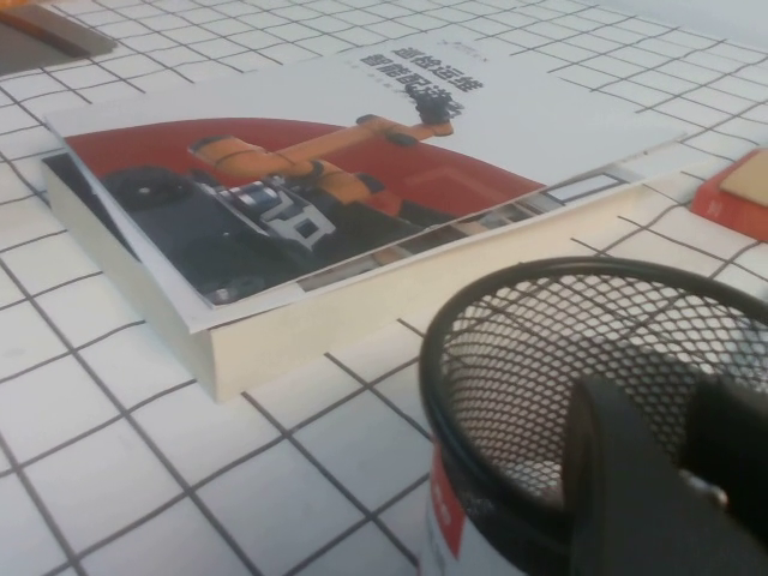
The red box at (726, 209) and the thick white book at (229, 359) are 28.3 cm apart.
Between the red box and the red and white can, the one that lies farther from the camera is the red box.
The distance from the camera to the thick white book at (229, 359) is 27.1 cm.
